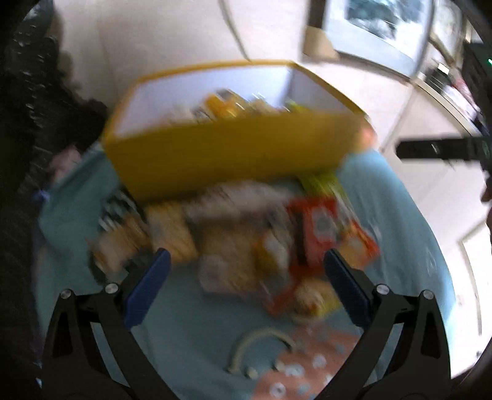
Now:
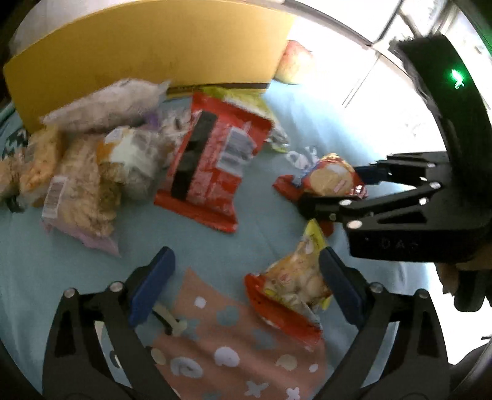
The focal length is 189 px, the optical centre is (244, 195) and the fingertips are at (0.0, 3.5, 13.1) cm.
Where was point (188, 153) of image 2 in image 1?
[302, 238]
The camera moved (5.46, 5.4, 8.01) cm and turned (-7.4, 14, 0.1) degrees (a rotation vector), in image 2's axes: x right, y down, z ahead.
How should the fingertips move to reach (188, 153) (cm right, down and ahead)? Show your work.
In image 1: (302, 238)
Lens distortion: too large to triangulate
Depth by eye: about 11.2 cm
Right of the camera: about -3.5 cm
Down from the camera: about -2.6 cm
From the fingertips = (right, down, depth) - fingertips = (-3.5, -2.6, 11.2) - (0.0, 3.5, 13.1) = (-3.5, -6.1, -1.9) cm
Between the fingers? no
